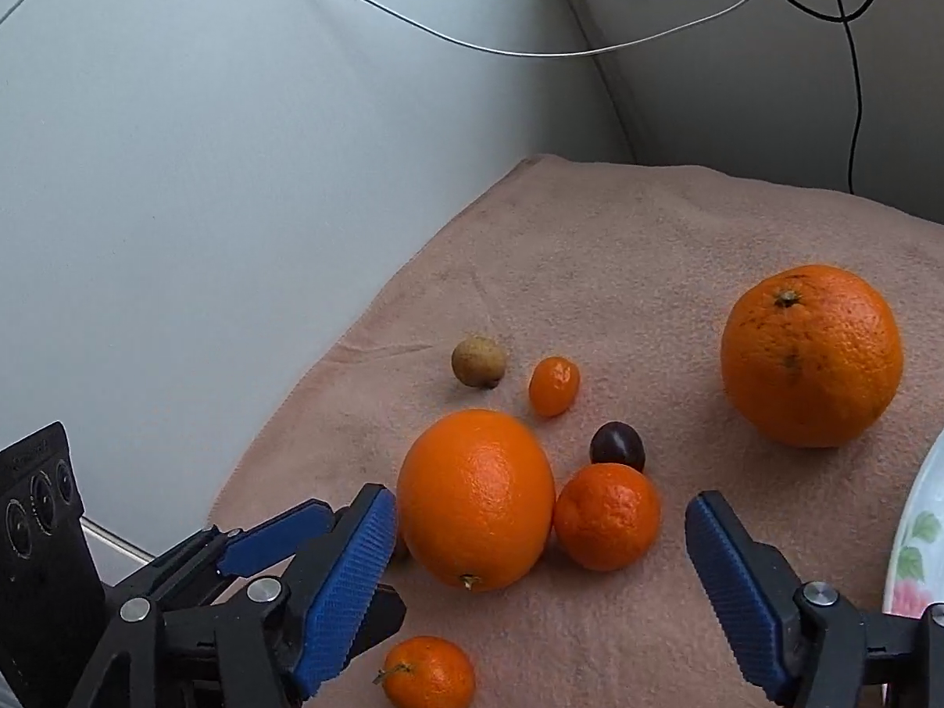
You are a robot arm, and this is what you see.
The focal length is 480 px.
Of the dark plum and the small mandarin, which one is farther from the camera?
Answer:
dark plum
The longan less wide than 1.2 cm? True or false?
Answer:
False
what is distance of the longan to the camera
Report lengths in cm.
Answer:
25.7
